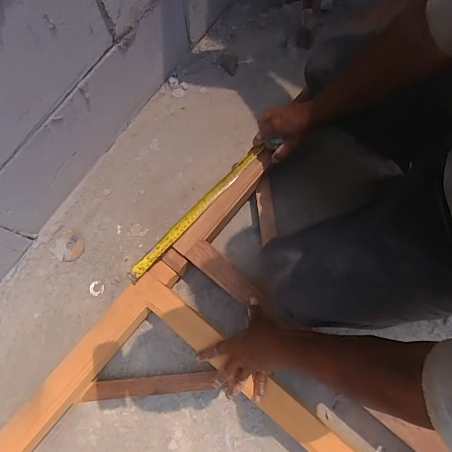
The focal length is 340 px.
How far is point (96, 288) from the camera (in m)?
0.72
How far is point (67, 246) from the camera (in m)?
0.74
